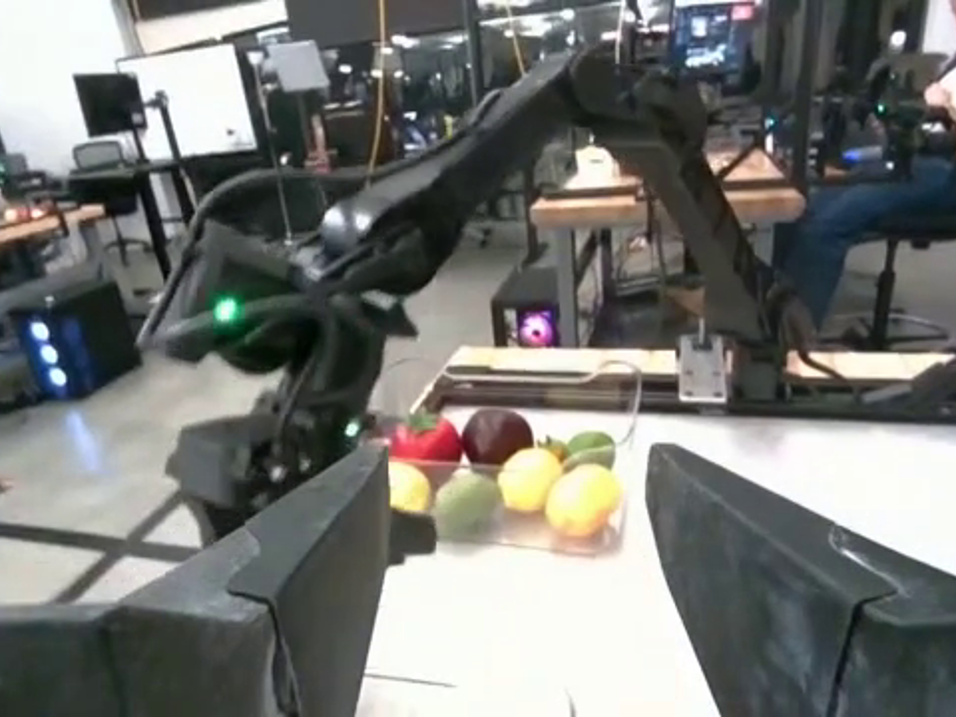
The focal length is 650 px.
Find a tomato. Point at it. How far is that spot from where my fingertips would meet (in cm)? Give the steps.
Where the fingertips would meet: pixel (518, 477), depth ~ 11.0 cm
Tomato: pixel (423, 439), depth ~ 61.2 cm
Ahead = object depth - fingertip depth = 61.2 - 11.0 = 50.2 cm
Right of the fingertips ~ -4.4 cm
Down from the fingertips ~ 5.2 cm
Distance = sqrt(ahead**2 + right**2 + down**2) = sqrt(50.2**2 + (-4.4)**2 + 5.2**2) = 50.7 cm
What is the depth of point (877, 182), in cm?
187.1
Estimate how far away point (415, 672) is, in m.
0.441
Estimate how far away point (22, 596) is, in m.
1.831
